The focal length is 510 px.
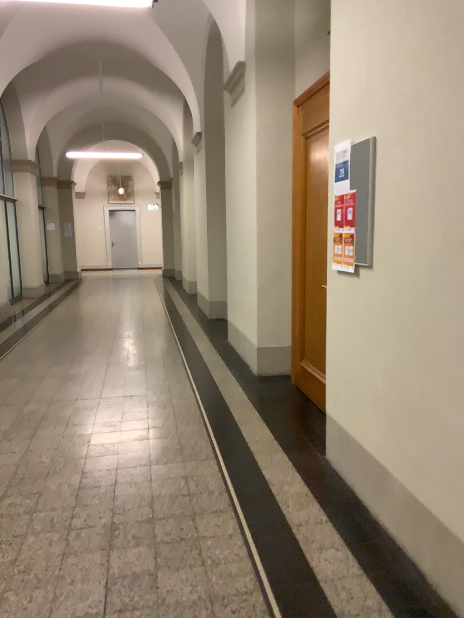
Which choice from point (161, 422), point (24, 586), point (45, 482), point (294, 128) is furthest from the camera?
point (294, 128)

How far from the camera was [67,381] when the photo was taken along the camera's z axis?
15.7 feet

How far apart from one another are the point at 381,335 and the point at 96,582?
162 cm

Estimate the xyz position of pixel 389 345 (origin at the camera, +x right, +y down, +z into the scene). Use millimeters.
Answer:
(718, 195, 2318)

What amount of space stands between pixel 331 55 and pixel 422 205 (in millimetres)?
1275

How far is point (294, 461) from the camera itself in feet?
10.2

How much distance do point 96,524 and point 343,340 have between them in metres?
1.60

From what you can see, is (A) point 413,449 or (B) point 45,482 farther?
(B) point 45,482

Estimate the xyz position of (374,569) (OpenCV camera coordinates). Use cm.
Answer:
(59, 111, 211)

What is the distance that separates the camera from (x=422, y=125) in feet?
6.36

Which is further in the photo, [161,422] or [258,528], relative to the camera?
[161,422]

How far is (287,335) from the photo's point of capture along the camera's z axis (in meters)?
4.86

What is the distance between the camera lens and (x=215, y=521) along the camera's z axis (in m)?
2.49

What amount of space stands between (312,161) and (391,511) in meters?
2.64

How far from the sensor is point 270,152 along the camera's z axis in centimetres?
476

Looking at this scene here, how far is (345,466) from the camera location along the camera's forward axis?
9.38 feet

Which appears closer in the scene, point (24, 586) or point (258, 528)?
point (24, 586)

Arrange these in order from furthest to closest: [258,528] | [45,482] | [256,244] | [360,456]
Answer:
[256,244] → [45,482] → [360,456] → [258,528]

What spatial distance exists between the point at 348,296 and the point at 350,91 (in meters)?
1.06

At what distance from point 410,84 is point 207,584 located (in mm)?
2149

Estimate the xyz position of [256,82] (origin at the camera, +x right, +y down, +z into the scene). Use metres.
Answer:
(0.23, -2.05, 4.74)

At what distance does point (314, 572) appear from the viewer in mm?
2096

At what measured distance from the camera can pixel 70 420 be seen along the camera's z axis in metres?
3.84
